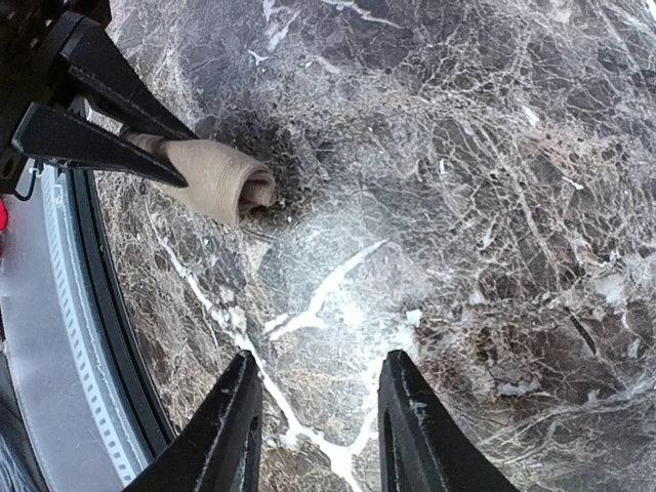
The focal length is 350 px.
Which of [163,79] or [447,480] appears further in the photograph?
[163,79]

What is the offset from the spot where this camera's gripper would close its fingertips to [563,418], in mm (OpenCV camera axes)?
(92, 14, 6)

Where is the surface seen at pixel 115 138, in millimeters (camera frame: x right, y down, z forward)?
(-90, -46, 132)

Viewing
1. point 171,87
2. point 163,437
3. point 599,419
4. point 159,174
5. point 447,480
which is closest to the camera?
point 447,480

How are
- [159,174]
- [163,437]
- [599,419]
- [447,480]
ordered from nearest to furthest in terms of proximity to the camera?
[447,480] < [599,419] < [159,174] < [163,437]

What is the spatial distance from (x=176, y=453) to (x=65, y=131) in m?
0.131

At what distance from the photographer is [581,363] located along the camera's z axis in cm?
10.0

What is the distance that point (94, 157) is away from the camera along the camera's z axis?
0.417 feet

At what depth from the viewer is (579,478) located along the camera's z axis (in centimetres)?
9.0

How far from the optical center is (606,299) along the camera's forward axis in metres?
0.100

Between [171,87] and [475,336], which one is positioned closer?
[475,336]

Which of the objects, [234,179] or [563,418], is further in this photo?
[234,179]

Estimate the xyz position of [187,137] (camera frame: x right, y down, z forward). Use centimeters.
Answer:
(-6.4, -5.1, 15.6)

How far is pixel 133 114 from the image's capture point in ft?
0.448

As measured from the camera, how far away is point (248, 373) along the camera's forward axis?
8.6cm

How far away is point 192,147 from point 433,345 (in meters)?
0.135

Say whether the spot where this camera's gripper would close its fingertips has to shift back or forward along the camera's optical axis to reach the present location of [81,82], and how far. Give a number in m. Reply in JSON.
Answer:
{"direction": "forward", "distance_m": 0.031}

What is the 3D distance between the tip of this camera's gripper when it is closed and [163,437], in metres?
0.164

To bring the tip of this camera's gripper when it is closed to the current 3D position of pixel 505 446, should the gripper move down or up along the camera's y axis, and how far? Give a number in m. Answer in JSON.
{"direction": "down", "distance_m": 0.027}

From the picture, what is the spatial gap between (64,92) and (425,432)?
7.44 inches

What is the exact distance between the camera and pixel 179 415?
191 millimetres

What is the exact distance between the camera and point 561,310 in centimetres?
10.8

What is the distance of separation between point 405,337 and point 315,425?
0.059 metres

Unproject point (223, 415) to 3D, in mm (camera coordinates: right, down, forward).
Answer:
(-21, 37, 68)

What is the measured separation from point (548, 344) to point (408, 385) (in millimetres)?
73

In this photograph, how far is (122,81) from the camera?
5.13 inches
